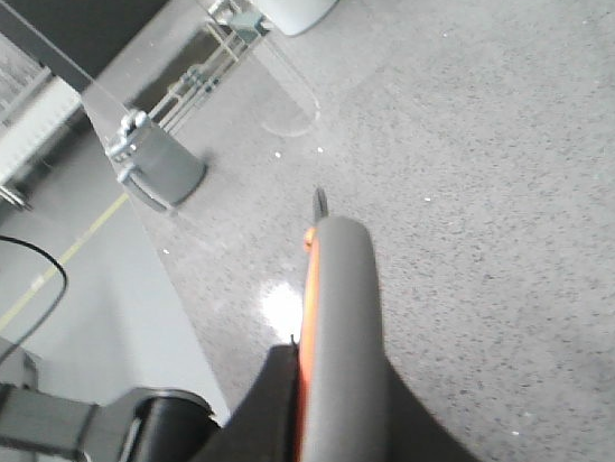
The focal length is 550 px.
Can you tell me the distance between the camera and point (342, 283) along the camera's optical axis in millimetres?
84

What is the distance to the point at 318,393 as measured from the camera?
2.84 inches

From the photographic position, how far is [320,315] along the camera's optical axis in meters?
0.08

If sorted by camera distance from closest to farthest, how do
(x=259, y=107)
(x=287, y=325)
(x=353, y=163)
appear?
(x=287, y=325)
(x=353, y=163)
(x=259, y=107)

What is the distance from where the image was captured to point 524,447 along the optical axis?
0.32m

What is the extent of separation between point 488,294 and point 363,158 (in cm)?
26.7

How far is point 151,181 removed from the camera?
2.790 ft

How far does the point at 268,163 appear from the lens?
2.554 ft

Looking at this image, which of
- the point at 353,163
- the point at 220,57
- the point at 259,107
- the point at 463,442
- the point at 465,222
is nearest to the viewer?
the point at 463,442

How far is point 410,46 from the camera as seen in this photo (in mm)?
730

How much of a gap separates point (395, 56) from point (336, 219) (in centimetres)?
68.8

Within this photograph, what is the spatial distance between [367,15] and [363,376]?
90.0 centimetres

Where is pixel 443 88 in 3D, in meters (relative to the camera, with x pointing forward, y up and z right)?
(0.616, 0.161, 0.153)

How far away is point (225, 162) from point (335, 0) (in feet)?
1.27

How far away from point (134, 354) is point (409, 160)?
2.35 m

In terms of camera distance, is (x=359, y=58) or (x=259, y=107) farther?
(x=259, y=107)

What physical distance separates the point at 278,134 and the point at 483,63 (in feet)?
1.08

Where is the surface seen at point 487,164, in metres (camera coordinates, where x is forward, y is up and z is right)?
(0.494, 0.060, 0.164)

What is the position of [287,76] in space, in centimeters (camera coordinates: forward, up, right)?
(94.5, 26.4, -3.4)

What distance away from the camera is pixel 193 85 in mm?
1306

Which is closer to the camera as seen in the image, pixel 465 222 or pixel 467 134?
pixel 465 222

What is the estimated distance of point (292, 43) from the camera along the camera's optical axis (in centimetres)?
103.8

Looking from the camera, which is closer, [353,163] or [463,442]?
[463,442]
